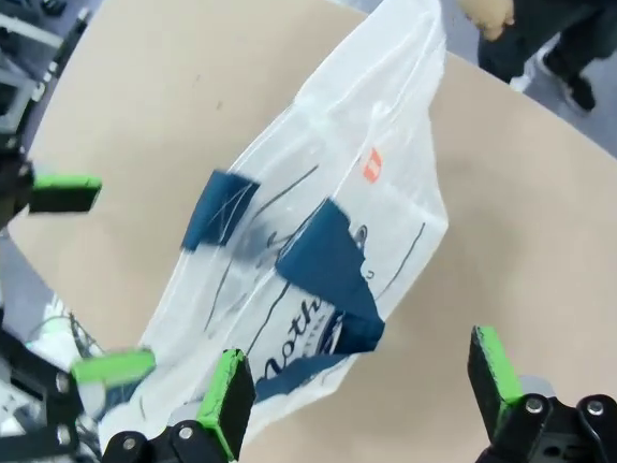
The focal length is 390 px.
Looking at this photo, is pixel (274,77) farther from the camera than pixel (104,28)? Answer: Nope
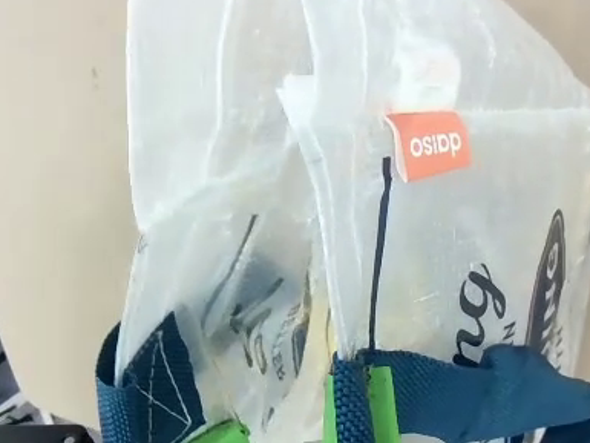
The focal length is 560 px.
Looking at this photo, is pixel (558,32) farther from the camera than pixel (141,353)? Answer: Yep
